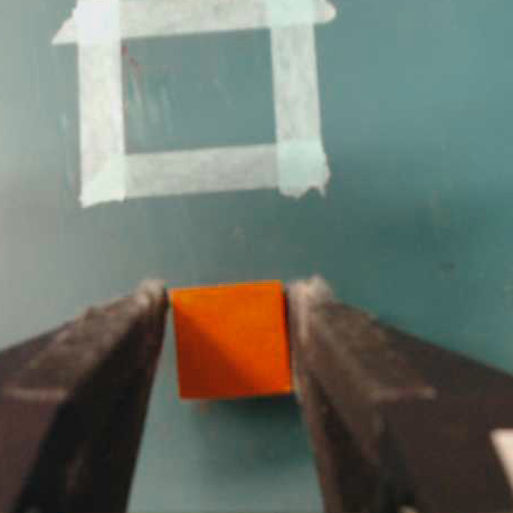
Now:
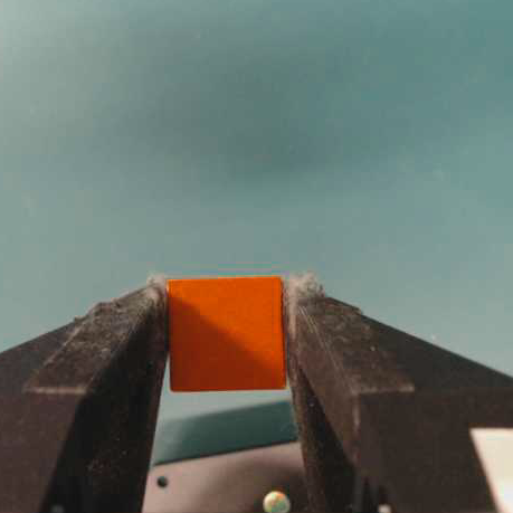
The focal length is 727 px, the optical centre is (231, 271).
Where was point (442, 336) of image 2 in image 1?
out of view
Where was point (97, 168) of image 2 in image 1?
out of view
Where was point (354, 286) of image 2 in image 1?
out of view
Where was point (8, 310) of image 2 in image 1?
out of view
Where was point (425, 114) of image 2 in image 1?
out of view
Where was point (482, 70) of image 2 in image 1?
out of view
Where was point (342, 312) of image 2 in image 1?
on the gripper
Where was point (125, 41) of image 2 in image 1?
out of view
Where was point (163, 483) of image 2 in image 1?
out of view
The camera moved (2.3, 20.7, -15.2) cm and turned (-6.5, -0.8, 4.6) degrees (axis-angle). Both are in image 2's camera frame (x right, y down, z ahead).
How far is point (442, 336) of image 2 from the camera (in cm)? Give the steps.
In image 1: out of view, so can't triangulate
Depth by eye ≈ 31.2 cm
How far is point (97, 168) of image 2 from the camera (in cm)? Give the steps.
In image 1: out of view, so can't triangulate
Depth by eye ≈ 32.7 cm
